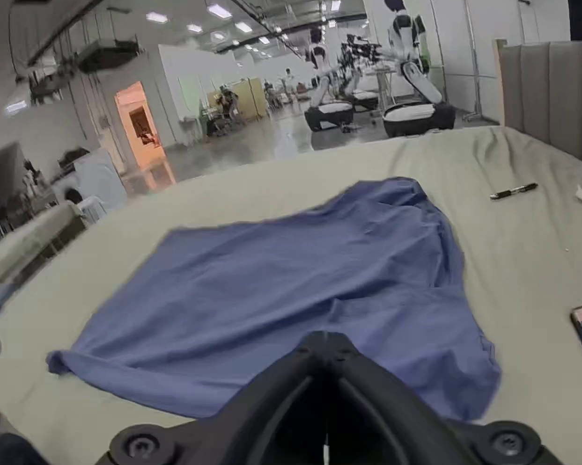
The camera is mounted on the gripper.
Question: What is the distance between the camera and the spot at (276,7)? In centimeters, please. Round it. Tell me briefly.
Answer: Close to 608 centimeters.

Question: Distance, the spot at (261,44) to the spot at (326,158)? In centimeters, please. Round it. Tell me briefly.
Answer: Best guess: 771 centimeters.

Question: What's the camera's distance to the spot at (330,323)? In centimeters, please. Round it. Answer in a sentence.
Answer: I'd estimate 31 centimeters.

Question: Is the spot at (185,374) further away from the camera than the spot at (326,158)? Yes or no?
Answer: No.

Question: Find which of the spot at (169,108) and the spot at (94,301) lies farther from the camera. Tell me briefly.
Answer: The spot at (169,108), I'd say.

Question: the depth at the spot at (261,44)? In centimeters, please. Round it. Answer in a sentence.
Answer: It's roughly 651 centimeters from the lens.

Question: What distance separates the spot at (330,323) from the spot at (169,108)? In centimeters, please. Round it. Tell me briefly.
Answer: Best guess: 765 centimeters.

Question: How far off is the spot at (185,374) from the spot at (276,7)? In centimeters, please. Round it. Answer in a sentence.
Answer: I'd say 898 centimeters.

